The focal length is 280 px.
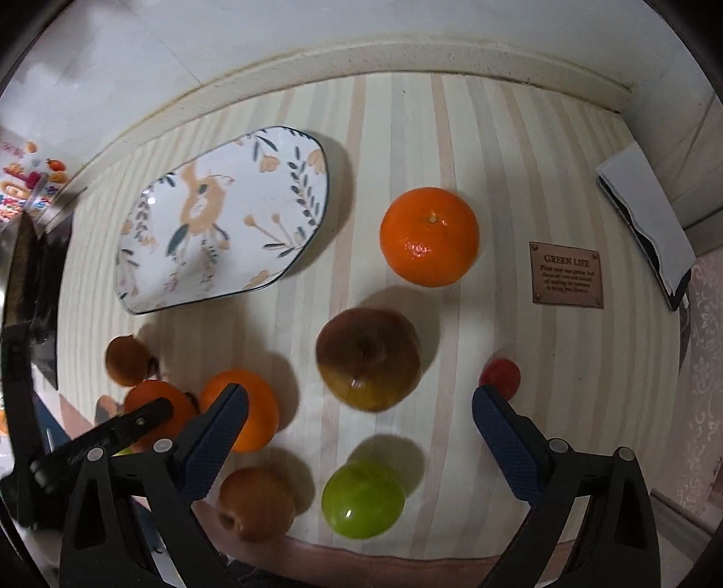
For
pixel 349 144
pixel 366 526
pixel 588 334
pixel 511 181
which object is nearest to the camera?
pixel 366 526

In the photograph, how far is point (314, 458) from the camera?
0.200 m

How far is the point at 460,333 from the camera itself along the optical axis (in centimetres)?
19.2

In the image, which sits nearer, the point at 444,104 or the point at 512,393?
the point at 512,393

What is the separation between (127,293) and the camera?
235mm

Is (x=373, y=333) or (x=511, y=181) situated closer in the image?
(x=373, y=333)

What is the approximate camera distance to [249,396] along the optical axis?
0.577ft

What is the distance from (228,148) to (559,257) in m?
0.319

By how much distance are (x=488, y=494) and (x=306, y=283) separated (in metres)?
0.228

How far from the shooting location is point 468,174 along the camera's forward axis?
0.667ft

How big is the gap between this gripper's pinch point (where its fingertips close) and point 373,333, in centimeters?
3.1

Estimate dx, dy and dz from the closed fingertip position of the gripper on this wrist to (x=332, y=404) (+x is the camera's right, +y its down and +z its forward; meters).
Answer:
(-0.022, 0.037, 0.074)

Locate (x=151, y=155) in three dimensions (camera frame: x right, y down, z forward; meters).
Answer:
(-0.327, -0.238, 0.297)

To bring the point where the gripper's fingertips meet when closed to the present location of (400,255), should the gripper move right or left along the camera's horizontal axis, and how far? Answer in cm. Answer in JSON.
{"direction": "right", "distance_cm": 2.4}

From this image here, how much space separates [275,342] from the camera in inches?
8.55

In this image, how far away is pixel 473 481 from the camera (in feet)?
0.572

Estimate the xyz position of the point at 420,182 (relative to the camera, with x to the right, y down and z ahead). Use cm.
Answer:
(5.0, -10.3, 21.0)

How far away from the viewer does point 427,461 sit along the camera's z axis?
0.604 ft

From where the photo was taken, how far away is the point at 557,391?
17.0 cm

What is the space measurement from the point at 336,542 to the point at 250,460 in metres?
0.110

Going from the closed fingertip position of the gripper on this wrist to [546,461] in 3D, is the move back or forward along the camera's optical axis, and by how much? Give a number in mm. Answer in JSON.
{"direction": "back", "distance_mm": 69}

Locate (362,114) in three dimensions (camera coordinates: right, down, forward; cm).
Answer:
(0.3, -19.0, 22.9)

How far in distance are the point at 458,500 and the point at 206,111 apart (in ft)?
1.729

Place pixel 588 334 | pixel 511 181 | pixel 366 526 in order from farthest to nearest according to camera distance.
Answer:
1. pixel 511 181
2. pixel 588 334
3. pixel 366 526

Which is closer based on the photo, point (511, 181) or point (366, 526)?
point (366, 526)

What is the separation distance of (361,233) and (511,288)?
0.405 feet

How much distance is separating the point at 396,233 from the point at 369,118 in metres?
0.152
